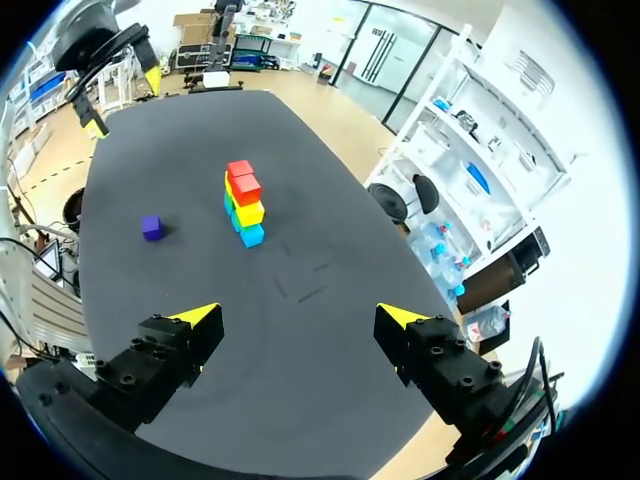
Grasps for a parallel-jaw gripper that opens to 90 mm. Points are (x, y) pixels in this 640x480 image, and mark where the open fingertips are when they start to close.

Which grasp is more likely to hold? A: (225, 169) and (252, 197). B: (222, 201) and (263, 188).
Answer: B

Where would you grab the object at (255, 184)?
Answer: [[221, 190], [266, 198]]

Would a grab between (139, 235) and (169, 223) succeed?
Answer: Yes

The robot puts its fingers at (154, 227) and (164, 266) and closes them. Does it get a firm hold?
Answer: No

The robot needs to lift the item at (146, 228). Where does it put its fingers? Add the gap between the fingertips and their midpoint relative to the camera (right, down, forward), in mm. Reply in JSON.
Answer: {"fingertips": [[141, 234], [168, 228]], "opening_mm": 53, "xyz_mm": [-255, -3, 290]}

